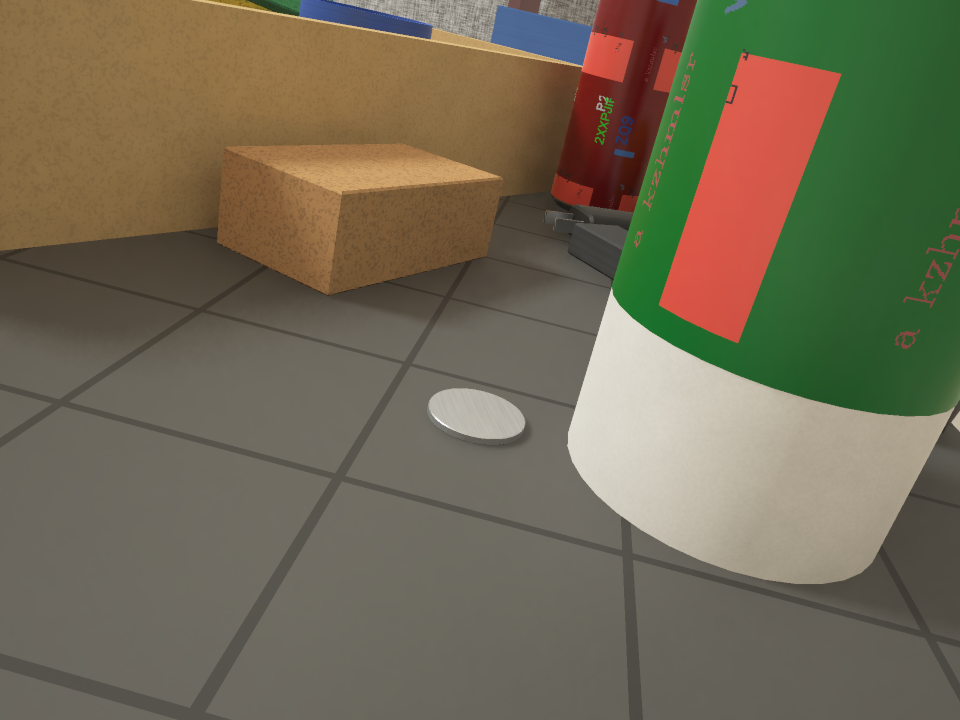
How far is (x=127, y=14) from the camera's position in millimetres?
222

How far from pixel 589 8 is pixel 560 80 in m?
2.942

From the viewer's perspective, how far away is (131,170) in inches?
9.56

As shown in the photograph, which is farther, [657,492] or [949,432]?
[949,432]

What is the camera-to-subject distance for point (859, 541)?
0.154 meters

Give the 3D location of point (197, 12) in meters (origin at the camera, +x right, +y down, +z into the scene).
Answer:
(-0.089, -0.110, 0.240)

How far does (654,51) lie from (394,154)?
6.85 inches

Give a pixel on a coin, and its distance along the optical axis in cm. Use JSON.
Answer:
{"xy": [476, 416], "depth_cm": 18.5}

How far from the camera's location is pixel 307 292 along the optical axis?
0.240 metres

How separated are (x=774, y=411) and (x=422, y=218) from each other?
0.159 metres

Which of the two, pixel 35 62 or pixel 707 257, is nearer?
pixel 707 257

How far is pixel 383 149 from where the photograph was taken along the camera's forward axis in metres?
0.303

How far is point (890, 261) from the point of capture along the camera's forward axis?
0.126 m

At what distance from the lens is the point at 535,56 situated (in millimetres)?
484

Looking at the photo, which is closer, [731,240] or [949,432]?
[731,240]

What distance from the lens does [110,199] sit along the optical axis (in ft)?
0.790

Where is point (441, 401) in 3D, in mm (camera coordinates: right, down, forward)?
(-10, 10, 189)
